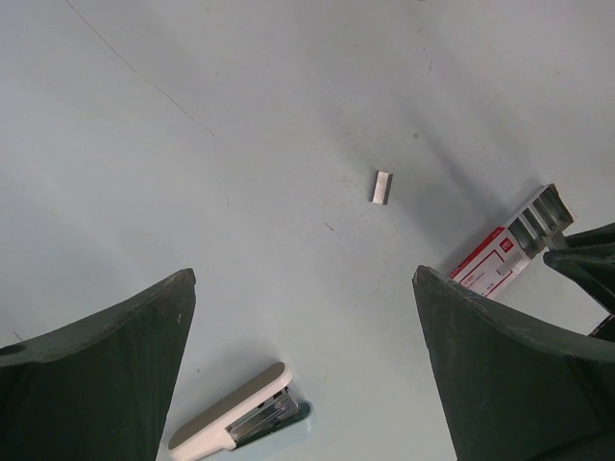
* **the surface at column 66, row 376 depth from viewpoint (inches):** 3
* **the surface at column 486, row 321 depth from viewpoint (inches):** 4
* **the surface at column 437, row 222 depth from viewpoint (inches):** 12
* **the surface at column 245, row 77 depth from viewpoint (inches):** 11
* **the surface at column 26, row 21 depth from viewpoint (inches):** 10
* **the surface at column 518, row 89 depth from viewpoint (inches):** 13
